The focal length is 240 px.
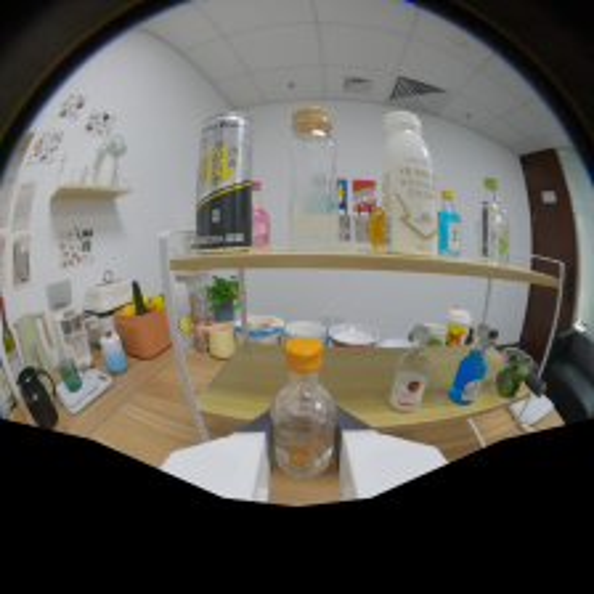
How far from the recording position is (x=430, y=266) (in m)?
0.161

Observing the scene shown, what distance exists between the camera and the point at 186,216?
53.44 inches

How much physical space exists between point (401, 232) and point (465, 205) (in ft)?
7.564

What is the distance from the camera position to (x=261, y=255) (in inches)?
6.93

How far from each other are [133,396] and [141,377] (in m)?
0.093

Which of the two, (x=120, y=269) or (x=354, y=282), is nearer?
(x=120, y=269)

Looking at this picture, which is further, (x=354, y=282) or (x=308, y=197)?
(x=354, y=282)

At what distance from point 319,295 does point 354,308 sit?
0.333 meters

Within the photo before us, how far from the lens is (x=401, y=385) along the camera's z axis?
0.212m

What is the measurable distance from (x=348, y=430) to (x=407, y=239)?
0.153m

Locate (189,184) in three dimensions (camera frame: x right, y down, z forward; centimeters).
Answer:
(-73.5, -78.3, 132.1)

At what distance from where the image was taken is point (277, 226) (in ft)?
6.421

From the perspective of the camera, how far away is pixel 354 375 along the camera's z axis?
30.6 cm

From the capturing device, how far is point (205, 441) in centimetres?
24.1

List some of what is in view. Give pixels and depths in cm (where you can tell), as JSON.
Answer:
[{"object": "small clear bottle", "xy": [303, 415]}, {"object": "white bottle", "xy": [409, 178], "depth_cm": 15.9}, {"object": "black-and-yellow can", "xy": [224, 178], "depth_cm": 17.7}, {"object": "small red-labelled bottle", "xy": [412, 383], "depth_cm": 20.4}, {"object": "blue bottle", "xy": [465, 375], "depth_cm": 20.3}, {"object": "two-level shelf rack", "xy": [359, 263], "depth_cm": 16.8}]

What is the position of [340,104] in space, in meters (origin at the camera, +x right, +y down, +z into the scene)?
(0.419, -1.870, 1.594)

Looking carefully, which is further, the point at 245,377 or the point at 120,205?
the point at 120,205

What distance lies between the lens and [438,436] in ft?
1.060
